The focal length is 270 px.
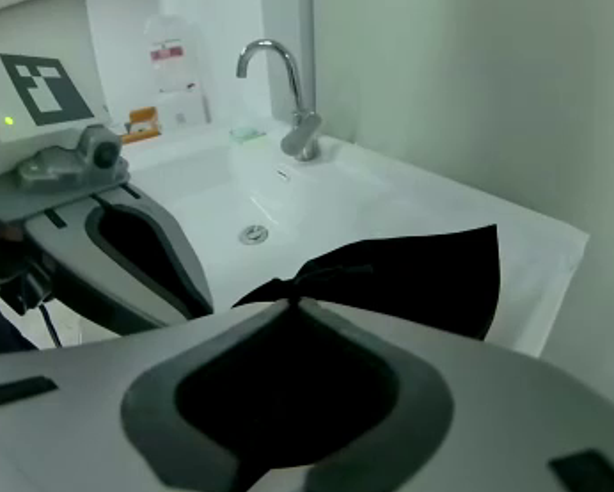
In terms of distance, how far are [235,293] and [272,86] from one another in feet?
1.78

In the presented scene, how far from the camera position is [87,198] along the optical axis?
12.9 cm

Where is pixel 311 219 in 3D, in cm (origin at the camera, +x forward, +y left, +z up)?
(49.4, -0.8, 4.8)

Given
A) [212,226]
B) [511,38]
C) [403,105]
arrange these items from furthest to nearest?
[212,226] > [403,105] > [511,38]

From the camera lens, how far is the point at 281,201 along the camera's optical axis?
1.858 ft

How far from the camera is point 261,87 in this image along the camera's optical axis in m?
0.67

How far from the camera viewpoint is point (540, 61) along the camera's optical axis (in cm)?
24.8

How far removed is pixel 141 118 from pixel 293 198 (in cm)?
315.5

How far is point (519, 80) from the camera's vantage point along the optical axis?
290mm

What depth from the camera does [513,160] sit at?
36.6cm

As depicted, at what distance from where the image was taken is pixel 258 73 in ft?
2.13

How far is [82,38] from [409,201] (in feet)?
14.02

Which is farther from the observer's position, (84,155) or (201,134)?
(201,134)

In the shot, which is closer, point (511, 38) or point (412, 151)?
point (511, 38)

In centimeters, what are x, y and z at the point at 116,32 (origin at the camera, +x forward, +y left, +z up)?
(220.4, 250.3, 252.1)

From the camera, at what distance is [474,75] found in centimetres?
33.9

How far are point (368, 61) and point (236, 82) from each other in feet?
1.78

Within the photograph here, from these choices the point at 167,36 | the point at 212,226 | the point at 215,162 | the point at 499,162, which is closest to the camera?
the point at 499,162

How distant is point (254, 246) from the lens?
1.845 ft

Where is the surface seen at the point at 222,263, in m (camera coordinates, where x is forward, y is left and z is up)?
(0.536, 0.167, -0.040)

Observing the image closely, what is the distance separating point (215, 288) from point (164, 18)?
1493 millimetres

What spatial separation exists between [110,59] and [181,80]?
259.0 cm
